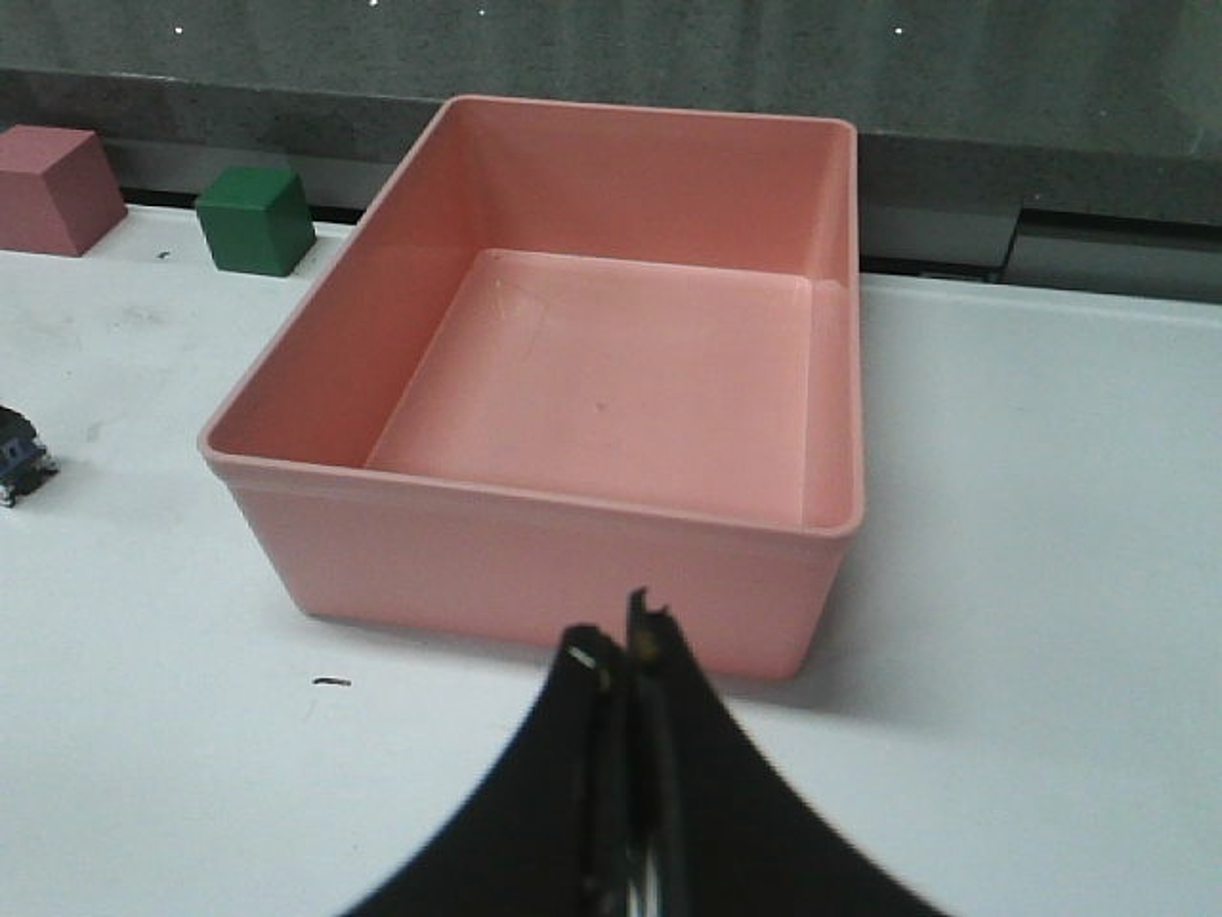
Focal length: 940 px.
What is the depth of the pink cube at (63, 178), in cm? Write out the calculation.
True size: about 8.1 cm
Endpoints: (63, 128), (63, 253)
Size in pixels = 253 - 128 = 125 px
Distance from the camera = focal length * true size / size in pixels = 940 * 8.1 / 125 = 60.9 cm
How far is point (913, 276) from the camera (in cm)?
61.0
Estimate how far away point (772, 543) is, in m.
0.318
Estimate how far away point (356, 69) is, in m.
0.608
